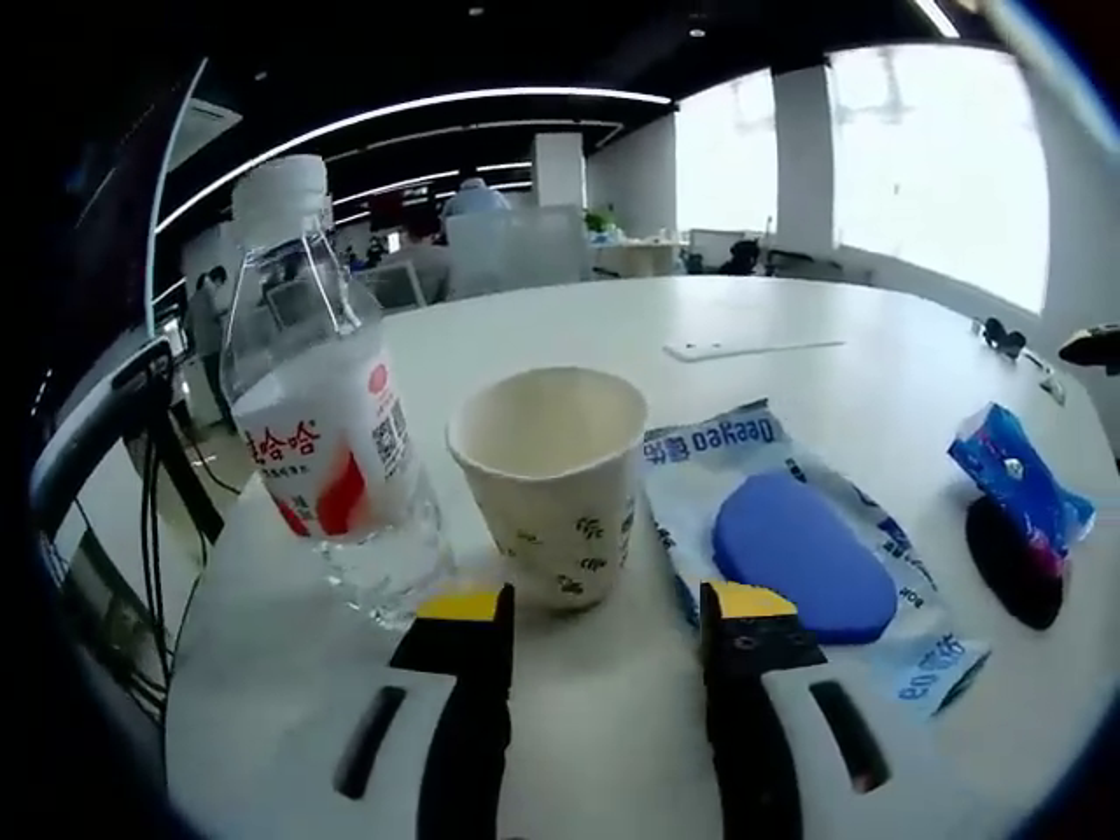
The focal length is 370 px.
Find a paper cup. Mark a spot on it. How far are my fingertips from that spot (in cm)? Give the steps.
Where the fingertips would meet: at (588, 574), depth ≈ 12.4 cm
Paper cup: at (546, 441), depth ≈ 15.0 cm
Ahead = object depth − fingertip depth = 15.0 − 12.4 = 2.6 cm
Right of the fingertips ≈ -1.7 cm
Down from the fingertips ≈ -4.6 cm
Distance = √(ahead² + right² + down²) = √(2.6² + (-1.7)² + (-4.6)²) = 5.6 cm
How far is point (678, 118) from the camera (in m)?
3.204
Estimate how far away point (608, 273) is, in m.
4.692
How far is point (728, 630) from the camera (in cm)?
7.0
